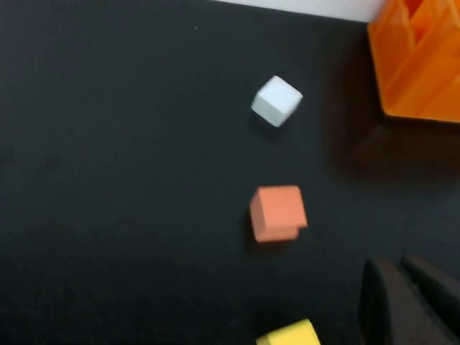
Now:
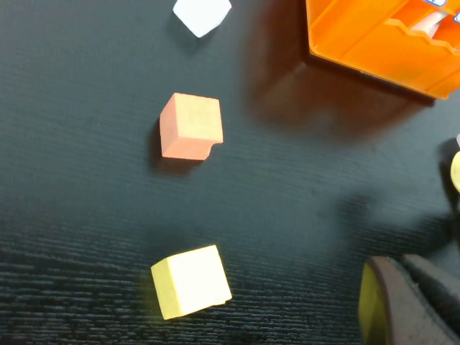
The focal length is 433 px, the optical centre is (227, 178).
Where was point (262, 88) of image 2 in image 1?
[340, 158]
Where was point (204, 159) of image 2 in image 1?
[292, 238]
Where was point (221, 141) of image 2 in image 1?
[305, 224]
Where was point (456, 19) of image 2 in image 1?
out of view
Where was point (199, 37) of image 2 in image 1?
[276, 126]
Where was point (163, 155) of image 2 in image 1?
[256, 239]
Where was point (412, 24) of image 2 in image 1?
out of view
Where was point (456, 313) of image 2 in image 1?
on the gripper
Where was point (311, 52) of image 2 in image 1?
[386, 115]
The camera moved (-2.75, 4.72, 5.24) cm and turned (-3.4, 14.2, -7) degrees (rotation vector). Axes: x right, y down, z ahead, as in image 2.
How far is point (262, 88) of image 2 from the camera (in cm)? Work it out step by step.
In image 1: (340, 158)
Lens distortion: small
With the camera's turn undone = (340, 158) rotated by (3.4, -14.2, 7) degrees = (234, 140)
Parallax in y = 140 - 88 = 52 px
Pixels from centre = 140 - 178 = -38 px
Depth = (focal length * move down - pixels from centre * move ahead) / parallax = (433 * 4.72 - (-38) * 5.24) / 52 = (2043.76 - (-199.12)) / 52 = 2242.88 / 52 = 43.1 cm
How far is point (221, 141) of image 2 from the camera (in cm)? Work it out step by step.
In image 1: (305, 224)
Lens distortion: small
With the camera's turn undone = (305, 224) rotated by (3.4, -14.2, 7) degrees = (192, 200)
Parallax in y = 200 - 141 = 59 px
Pixels from centre = 200 - 178 = 22 px
Depth = (focal length * move down - pixels from centre * move ahead) / parallax = (433 * 4.72 - 22 * 5.24) / 59 = (2043.76 - 115.28) / 59 = 1928.48 / 59 = 32.7 cm
